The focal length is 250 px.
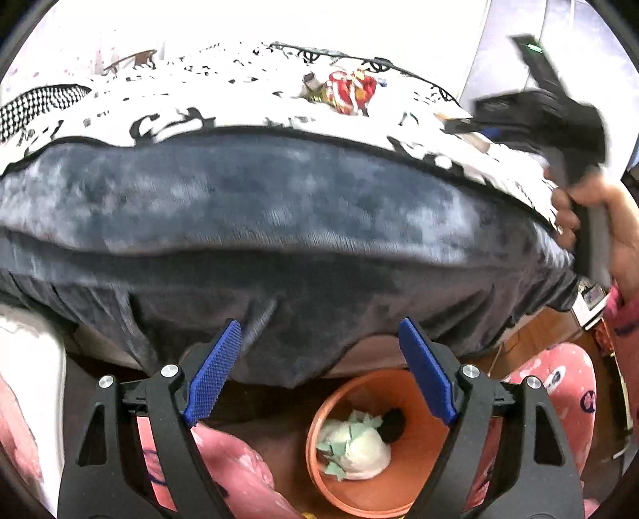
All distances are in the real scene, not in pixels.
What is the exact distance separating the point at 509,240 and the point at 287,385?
270 millimetres

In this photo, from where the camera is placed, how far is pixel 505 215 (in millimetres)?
191

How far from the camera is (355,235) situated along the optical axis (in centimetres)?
14.9

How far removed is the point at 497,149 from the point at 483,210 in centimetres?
30.8

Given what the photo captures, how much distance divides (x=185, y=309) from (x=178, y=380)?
0.358 feet

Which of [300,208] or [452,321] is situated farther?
[452,321]

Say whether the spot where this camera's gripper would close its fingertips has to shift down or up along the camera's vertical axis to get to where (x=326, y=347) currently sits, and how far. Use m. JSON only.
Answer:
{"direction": "down", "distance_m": 0.041}

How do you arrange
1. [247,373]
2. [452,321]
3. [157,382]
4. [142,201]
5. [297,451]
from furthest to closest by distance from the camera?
[297,451] > [452,321] > [247,373] > [142,201] > [157,382]

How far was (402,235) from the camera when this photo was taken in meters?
0.159

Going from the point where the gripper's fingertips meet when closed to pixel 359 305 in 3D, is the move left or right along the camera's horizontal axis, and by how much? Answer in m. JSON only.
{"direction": "right", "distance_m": 0.029}

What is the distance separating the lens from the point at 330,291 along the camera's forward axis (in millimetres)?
172

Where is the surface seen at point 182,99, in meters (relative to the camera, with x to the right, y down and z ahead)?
(-0.187, -0.217, 0.240)

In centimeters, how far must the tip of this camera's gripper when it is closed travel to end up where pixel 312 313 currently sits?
5.0

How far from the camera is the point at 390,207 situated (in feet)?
0.524

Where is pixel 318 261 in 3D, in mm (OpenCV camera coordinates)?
(-1, 1, 156)

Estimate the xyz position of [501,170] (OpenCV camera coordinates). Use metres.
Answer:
(0.241, -0.119, 0.249)

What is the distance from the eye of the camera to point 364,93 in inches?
9.79

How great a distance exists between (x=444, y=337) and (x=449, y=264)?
0.503 feet

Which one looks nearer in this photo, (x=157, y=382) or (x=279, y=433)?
(x=157, y=382)

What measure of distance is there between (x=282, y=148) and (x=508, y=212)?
22.1 centimetres

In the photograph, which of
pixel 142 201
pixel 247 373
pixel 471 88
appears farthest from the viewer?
pixel 471 88

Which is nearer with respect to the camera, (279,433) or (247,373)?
(247,373)

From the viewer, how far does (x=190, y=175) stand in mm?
134

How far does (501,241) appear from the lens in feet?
0.609

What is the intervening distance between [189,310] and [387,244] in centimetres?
14.9

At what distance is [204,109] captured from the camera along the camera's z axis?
20.2 cm

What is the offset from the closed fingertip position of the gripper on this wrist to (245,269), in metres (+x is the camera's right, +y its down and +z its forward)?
(-0.048, -0.029, 0.020)
